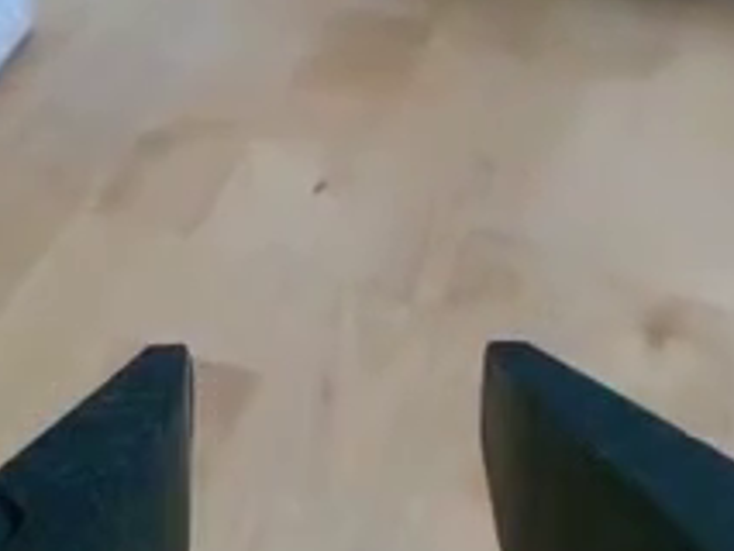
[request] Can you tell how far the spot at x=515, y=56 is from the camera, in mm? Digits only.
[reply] 486
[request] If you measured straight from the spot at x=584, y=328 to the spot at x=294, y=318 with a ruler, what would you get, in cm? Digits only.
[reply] 9.4
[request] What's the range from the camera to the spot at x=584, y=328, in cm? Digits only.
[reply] 37.7
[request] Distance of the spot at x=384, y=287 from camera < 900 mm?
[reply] yes
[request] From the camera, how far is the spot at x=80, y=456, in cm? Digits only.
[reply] 7.9
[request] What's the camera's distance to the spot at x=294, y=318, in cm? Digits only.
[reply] 37.7
